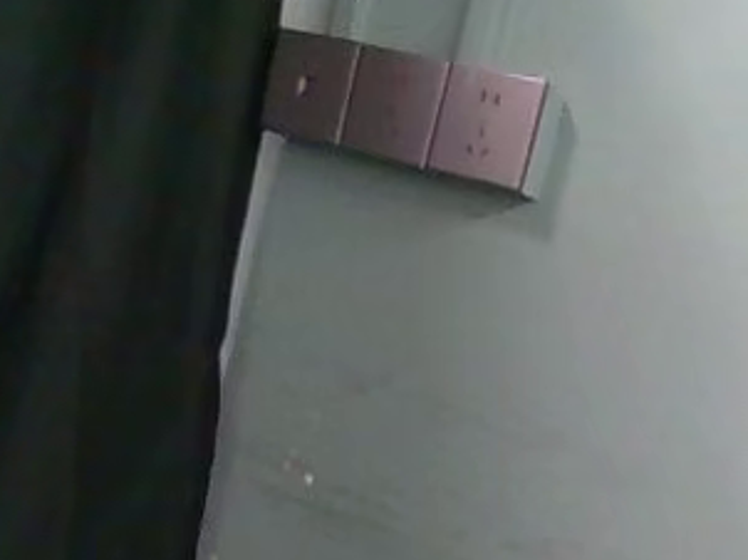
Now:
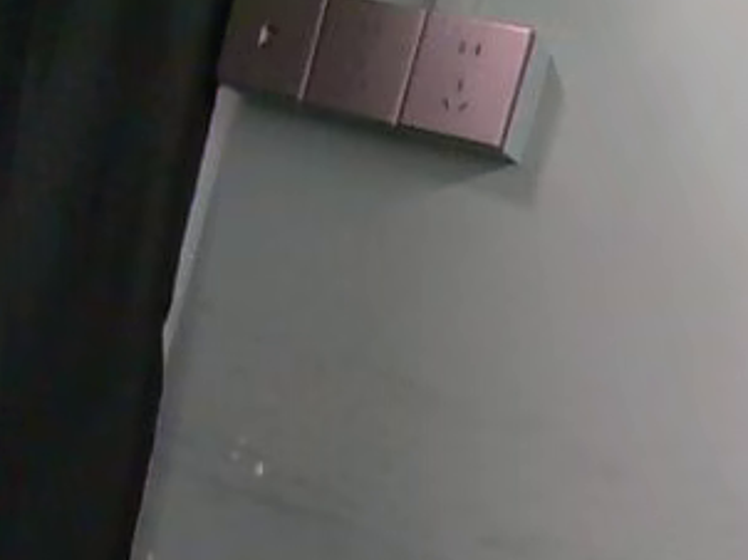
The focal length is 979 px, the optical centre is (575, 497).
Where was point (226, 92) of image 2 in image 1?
[270, 136]
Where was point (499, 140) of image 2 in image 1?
[517, 182]
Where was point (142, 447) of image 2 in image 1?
[203, 461]
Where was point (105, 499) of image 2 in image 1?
[172, 508]
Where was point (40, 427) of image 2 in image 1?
[113, 446]
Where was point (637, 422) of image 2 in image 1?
[648, 440]
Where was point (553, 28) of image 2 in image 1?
[566, 71]
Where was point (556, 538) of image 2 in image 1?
[576, 545]
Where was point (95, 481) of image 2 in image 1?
[163, 493]
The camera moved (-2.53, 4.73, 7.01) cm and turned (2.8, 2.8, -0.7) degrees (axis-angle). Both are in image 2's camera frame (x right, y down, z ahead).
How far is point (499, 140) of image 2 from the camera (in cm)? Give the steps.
Match in image 1: (517, 182)
Lens distortion: small
With the camera's turn undone = (517, 182) rotated by (-2.8, -2.8, 0.7) degrees = (474, 232)
Disparity in y = 232 - 140 = 92 px
Pixels from centre = 232 - 497 = -265 px
Depth = (focal length * move down - pixels from centre * move ahead) / disparity = (979 * 4.73 - (-265) * 7.01) / 92 = (4630.67 - (-1857.65)) / 92 = 6488.32 / 92 = 70.5 cm
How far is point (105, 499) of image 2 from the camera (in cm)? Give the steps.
Match in image 1: (172, 508)
Lens distortion: small
With the camera's turn undone = (172, 508) rotated by (-2.8, -2.8, 0.7) degrees = (114, 551)
Disparity in y = 551 - 499 = 52 px
Pixels from centre = 551 - 497 = 54 px
Depth = (focal length * move down - pixels from centre * move ahead) / disparity = (979 * 4.73 - 54 * 7.01) / 52 = (4630.67 - 378.54) / 52 = 4252.13 / 52 = 81.8 cm
